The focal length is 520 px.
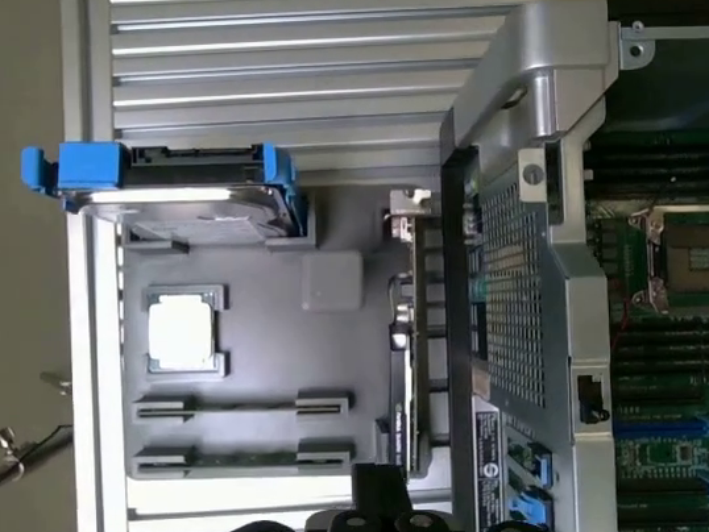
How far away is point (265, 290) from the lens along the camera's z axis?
36.8 cm

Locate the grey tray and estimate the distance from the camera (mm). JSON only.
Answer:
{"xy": [349, 358], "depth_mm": 366}

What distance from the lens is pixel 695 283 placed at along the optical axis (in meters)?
0.370

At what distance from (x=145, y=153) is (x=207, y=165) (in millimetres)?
28

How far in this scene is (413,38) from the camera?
394mm

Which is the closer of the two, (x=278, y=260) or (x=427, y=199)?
(x=427, y=199)

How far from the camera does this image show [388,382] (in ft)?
1.197

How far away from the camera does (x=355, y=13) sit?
39.6 centimetres

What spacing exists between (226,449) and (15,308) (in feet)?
3.630

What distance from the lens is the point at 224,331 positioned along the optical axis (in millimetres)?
364

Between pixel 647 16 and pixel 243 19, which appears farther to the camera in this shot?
pixel 243 19

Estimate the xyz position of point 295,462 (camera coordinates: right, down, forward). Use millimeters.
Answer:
(-40, 134, 346)

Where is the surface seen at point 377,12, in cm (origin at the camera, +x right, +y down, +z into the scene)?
(1.7, -19.1, 39.6)

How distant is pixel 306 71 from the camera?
39.1 centimetres

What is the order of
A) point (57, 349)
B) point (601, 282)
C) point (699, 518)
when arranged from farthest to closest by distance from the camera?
point (57, 349), point (699, 518), point (601, 282)

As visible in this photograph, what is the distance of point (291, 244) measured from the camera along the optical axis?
0.335 meters

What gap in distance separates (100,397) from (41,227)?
103.8 cm

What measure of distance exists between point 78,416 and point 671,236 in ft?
1.456
